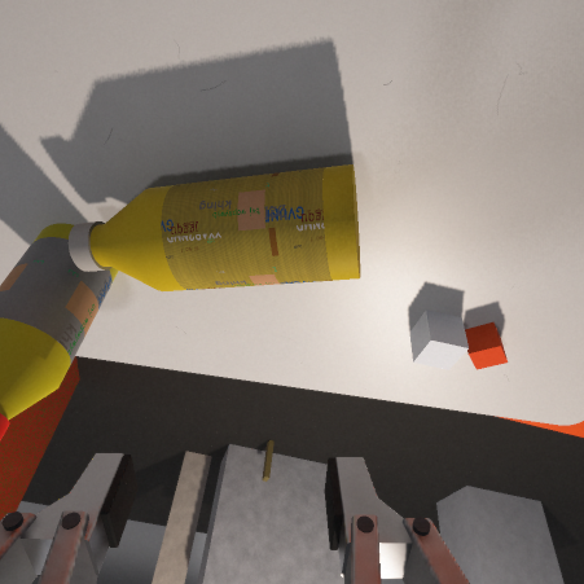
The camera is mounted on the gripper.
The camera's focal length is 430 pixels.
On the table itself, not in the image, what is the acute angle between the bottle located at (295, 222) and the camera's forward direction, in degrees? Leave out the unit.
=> 75
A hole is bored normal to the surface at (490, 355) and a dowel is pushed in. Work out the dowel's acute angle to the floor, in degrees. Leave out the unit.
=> 88
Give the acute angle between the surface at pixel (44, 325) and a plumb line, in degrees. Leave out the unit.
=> 0
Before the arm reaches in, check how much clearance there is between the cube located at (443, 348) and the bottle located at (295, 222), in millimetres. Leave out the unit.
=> 91
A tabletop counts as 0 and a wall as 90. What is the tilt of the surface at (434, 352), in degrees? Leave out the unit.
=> 0
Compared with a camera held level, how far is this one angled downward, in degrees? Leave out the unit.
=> 44
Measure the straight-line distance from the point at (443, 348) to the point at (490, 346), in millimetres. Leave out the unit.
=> 37
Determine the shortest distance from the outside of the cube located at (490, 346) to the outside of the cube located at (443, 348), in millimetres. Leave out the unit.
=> 8
